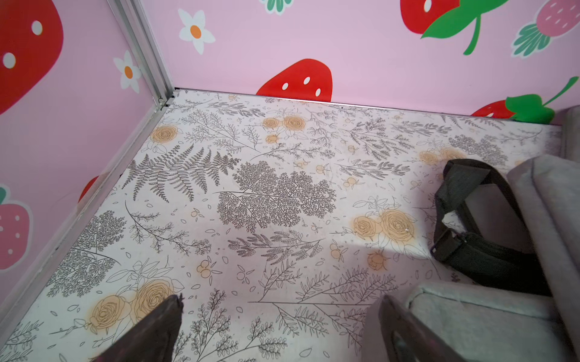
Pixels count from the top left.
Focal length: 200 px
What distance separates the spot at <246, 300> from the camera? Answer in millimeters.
196 millimeters
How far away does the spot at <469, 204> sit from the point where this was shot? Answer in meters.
0.258 meters
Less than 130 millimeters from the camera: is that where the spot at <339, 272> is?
no
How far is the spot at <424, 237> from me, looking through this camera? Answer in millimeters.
234 millimeters
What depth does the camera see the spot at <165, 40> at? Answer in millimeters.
345 millimeters
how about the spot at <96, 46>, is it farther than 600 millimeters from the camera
no
